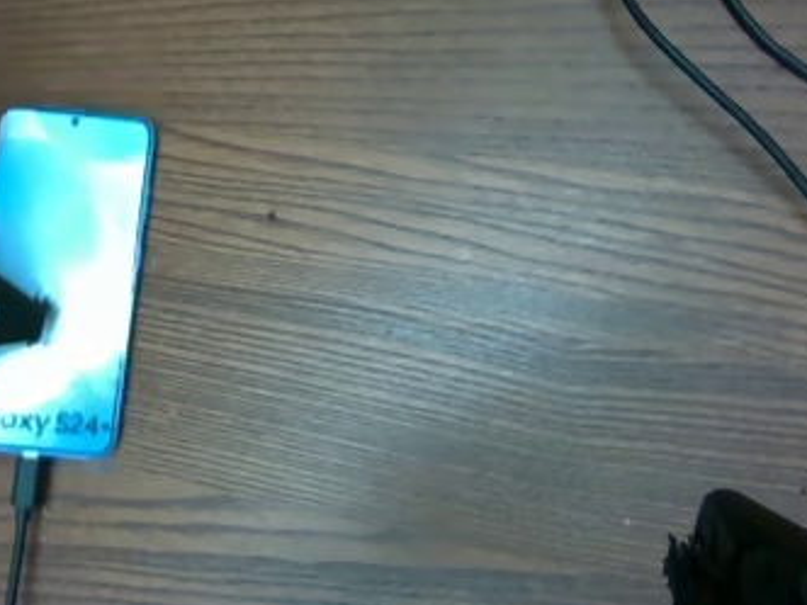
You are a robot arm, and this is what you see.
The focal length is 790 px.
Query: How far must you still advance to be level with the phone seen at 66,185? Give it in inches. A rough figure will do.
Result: 11in
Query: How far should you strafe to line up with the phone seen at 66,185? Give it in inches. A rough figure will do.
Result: left 5in
